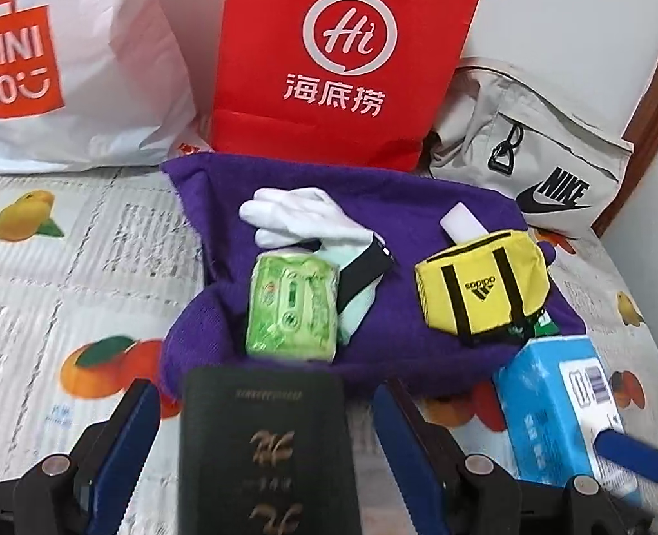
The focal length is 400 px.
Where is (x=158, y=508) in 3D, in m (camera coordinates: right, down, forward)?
(-0.086, 0.128, 0.167)

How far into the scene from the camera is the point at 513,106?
391 mm

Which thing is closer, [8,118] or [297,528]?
[297,528]

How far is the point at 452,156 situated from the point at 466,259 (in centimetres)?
19.3

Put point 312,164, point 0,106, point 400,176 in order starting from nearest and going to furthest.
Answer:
1. point 0,106
2. point 312,164
3. point 400,176

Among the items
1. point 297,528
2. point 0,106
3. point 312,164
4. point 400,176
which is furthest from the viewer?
point 400,176

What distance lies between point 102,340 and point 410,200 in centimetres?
31.6

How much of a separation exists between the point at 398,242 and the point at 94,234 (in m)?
0.267

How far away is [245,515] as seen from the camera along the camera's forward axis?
13.1 cm

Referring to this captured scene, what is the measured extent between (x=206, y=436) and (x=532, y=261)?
0.262 metres

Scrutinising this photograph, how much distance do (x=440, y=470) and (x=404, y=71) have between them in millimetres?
356

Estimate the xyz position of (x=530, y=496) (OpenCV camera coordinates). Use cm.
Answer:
(4.8, 5.0, 7.1)

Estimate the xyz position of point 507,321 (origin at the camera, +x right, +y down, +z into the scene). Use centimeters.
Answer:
(14.1, 4.0, 28.5)

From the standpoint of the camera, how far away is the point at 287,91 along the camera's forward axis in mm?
348

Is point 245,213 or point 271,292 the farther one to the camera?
point 245,213

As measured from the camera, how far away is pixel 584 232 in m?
0.521

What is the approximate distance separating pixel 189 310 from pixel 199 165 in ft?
0.471

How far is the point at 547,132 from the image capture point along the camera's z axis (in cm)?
40.3

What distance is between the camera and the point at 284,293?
24.1 cm

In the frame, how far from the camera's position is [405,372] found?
235mm

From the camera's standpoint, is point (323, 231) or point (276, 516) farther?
point (323, 231)

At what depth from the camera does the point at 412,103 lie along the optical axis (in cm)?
36.9

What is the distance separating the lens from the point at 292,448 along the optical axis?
15.7 cm
